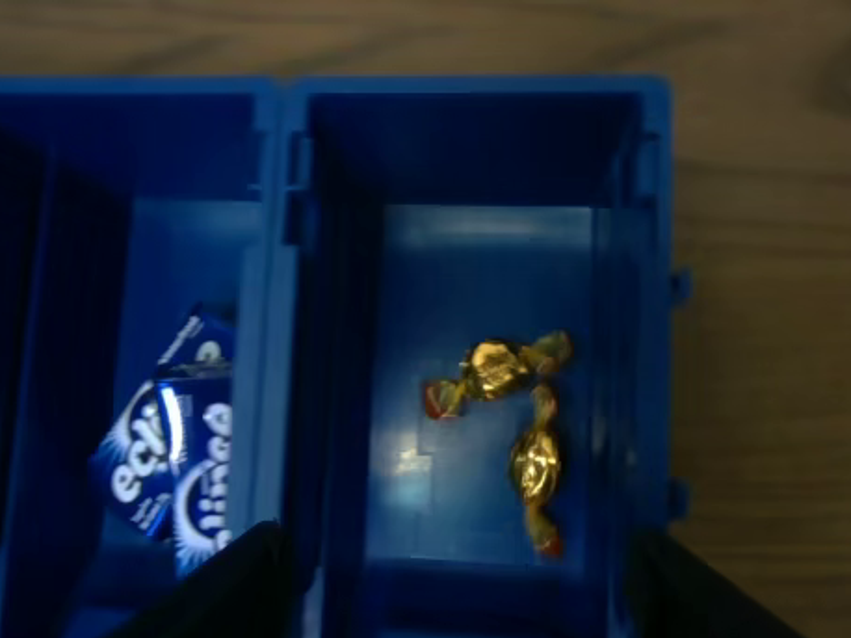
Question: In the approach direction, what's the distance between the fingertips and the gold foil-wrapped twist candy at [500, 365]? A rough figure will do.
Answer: 11 cm

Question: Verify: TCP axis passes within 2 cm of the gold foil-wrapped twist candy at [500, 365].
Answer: nope

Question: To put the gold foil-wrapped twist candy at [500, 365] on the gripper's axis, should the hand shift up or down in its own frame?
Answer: down

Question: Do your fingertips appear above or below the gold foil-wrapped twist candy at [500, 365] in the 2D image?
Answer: below

